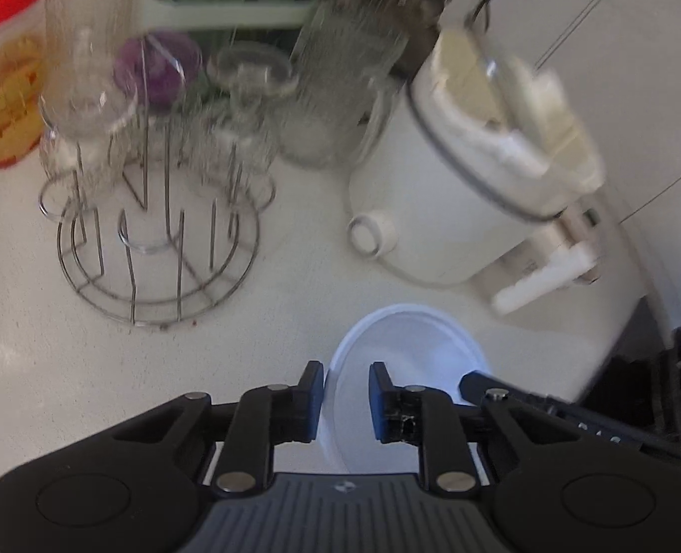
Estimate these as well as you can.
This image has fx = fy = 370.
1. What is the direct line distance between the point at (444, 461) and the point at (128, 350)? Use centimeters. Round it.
Around 23 centimeters.
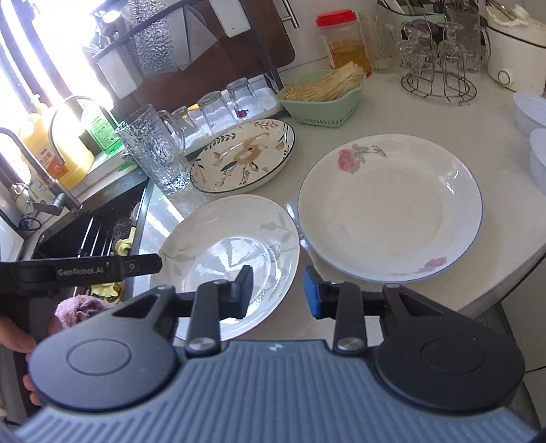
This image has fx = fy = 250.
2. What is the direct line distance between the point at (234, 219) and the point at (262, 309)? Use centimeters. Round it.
Around 13 centimeters.
